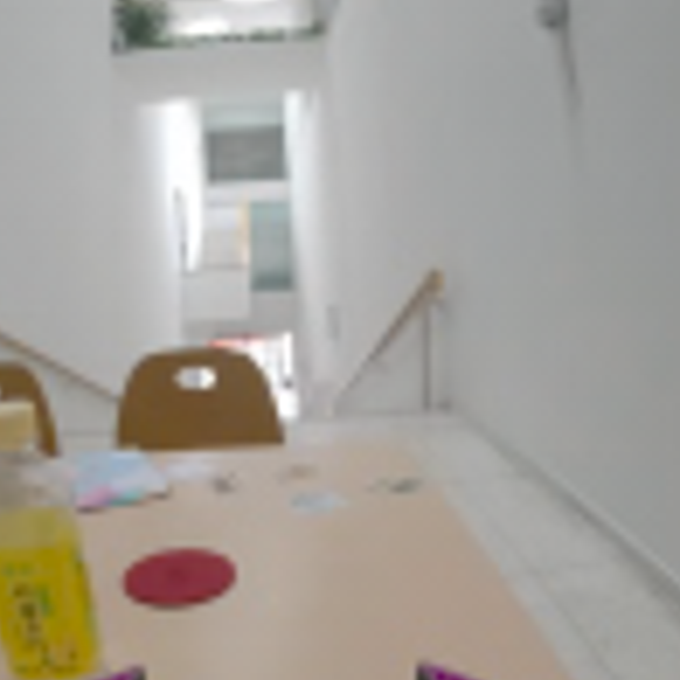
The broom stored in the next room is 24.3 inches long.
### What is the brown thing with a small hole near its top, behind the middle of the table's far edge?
A chair.

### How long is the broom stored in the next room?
24.3 inches.

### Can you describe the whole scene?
A light-coloured table stands in a bright space with white walls and a pale tiled floor, with a few things lying on it. Behind it are brown chairs, handrails and a tall opening that looks through to another area. The picture is quite blurry.

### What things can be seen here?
There is a table, brown chairs, a bottle with a yellow label, a red disc, some small flat items, handrails and some greenery.

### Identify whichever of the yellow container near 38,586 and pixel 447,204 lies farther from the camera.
Pixel 447,204.

